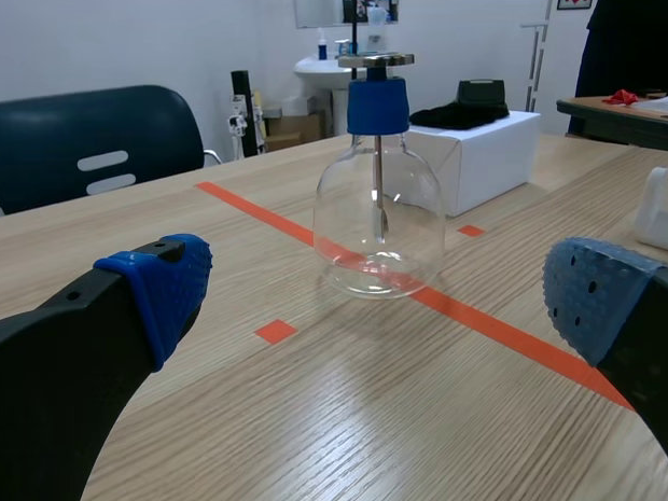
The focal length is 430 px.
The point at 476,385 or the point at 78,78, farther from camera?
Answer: the point at 78,78
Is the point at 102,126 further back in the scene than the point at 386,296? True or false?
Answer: true
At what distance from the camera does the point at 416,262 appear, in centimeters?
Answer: 27.6 cm
